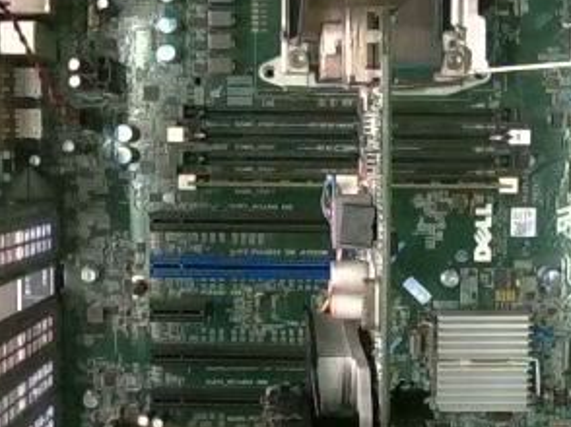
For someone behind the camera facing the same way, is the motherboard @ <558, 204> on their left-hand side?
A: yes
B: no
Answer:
B
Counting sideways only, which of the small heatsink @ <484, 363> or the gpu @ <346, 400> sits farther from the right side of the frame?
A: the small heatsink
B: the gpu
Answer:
B
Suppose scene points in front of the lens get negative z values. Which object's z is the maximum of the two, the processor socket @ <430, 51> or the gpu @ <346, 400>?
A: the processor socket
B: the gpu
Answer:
B
